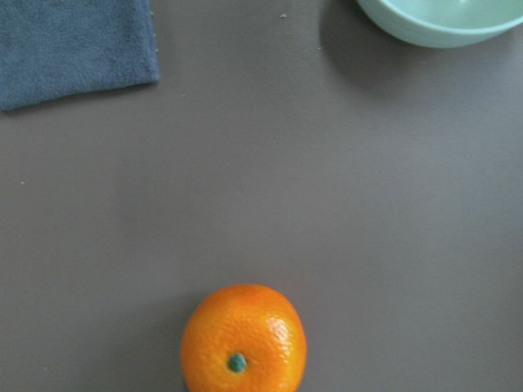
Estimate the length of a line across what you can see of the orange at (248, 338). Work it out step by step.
True size ≈ 6.9 cm
Endpoints: (182, 338), (305, 338)
Apparent size = 305 - 182 = 123 px
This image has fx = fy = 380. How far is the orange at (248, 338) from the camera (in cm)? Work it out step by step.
Depth = focal length · true size / apparent size = 380 · 6.9 / 123 = 21.3 cm
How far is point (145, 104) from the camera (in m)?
0.271
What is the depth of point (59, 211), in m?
0.264
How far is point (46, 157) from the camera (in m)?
0.268
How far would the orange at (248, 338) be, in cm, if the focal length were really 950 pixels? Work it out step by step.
Depth = focal length · true size / apparent size = 950 · 6.9 / 123 = 53.3 cm
